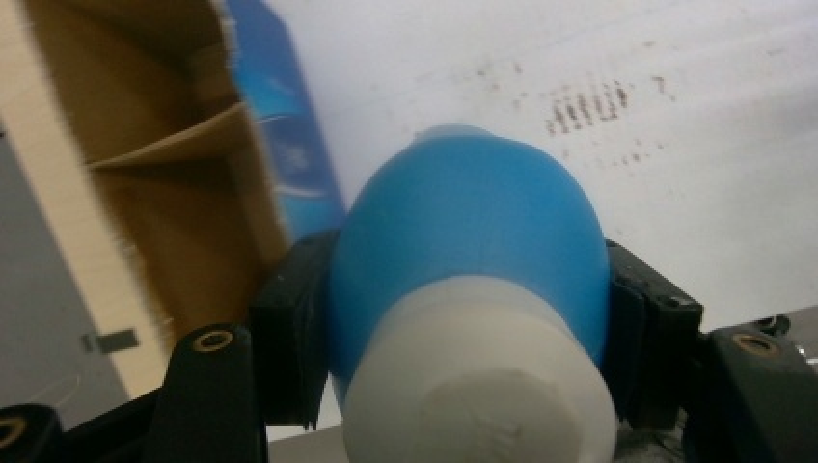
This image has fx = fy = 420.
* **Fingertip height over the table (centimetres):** 27.6
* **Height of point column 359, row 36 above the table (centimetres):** 0.0
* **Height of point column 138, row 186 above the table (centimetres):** 13.1
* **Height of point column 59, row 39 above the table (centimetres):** 14.2
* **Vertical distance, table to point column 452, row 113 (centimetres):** 0.0
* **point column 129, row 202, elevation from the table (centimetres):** 14.5
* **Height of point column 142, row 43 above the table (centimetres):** 6.0
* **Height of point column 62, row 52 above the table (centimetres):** 14.4
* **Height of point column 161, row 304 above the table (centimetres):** 15.2
